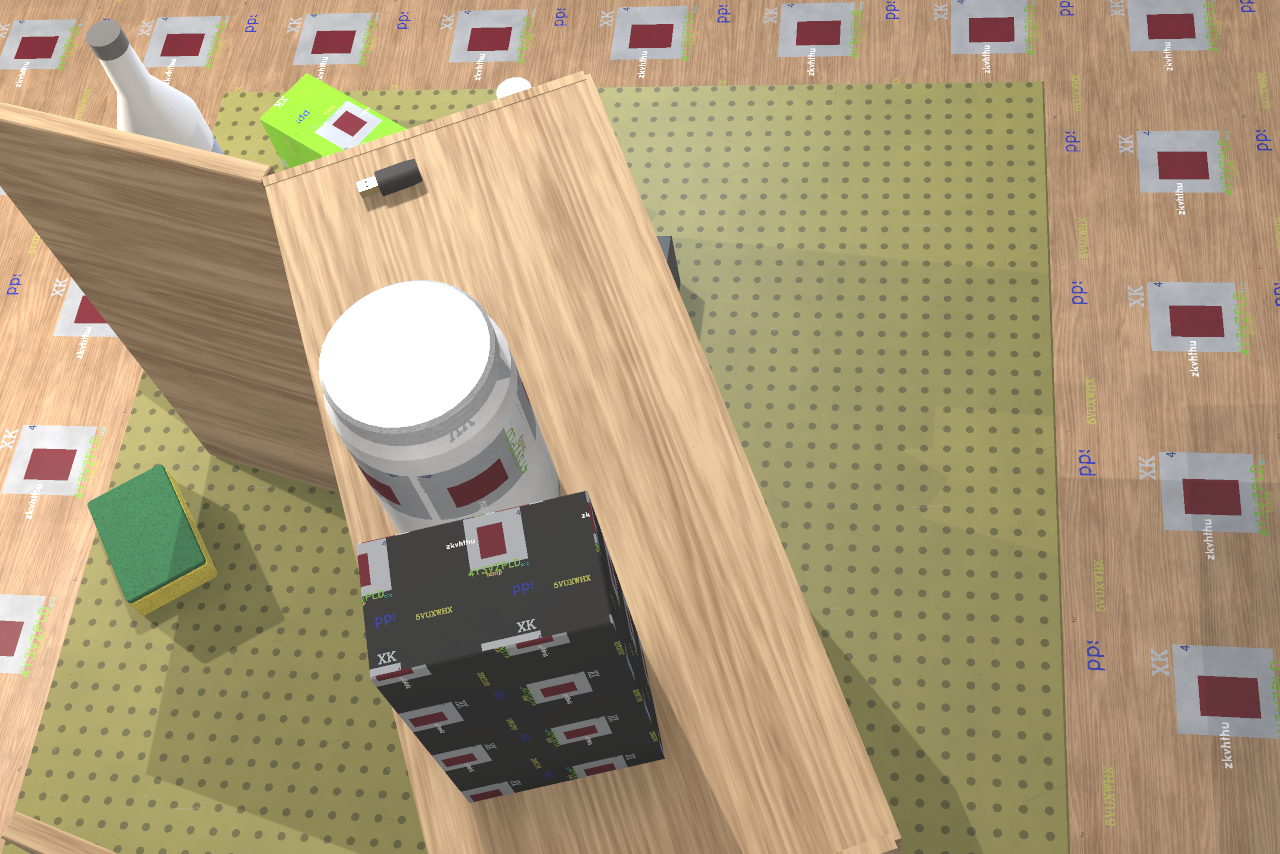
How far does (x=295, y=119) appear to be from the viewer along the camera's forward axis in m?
1.533

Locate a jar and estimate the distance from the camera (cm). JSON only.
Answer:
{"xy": [433, 406], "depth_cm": 67.3}

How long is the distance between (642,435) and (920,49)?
183.8 cm

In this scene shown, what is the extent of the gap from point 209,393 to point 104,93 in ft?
5.256

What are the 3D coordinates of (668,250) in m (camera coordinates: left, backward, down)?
(-0.026, -1.396, -0.158)

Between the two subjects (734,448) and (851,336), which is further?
(851,336)

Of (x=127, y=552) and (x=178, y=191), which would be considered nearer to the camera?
(x=178, y=191)

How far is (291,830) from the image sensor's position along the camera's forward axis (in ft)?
4.121

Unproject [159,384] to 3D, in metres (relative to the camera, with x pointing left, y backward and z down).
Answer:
(0.409, -1.326, -0.036)

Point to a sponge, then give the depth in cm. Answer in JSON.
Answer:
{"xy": [151, 540], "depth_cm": 136.6}

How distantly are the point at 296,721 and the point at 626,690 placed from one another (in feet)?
2.354

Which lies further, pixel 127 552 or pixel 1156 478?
pixel 1156 478

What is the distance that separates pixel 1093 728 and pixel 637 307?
1.282 meters

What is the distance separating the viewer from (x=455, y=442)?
684mm

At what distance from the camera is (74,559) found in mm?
2245

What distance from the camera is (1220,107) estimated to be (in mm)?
2370

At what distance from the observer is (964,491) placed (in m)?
1.324

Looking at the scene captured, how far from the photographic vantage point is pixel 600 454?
0.827 metres

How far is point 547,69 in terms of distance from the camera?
2.588 metres
